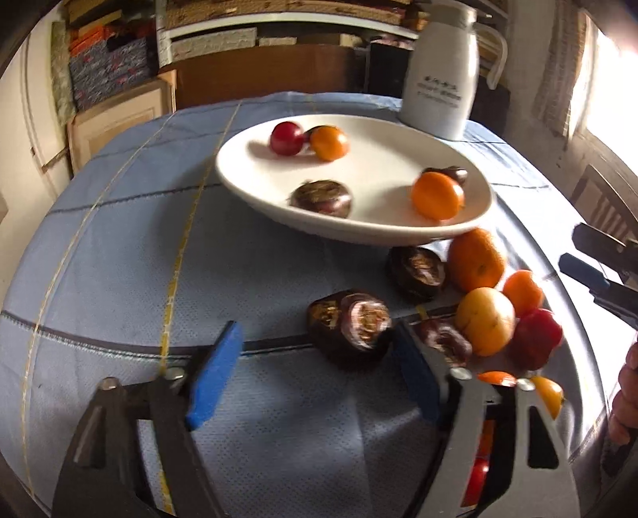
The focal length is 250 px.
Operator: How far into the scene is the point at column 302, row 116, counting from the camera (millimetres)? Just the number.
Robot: 275
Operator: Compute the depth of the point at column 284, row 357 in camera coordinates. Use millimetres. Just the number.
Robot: 122
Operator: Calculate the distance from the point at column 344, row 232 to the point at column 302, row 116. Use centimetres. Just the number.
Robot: 23.1
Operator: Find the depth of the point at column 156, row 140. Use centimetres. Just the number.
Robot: 31.7
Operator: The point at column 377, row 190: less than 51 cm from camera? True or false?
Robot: true
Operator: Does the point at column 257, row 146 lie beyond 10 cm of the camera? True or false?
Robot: true
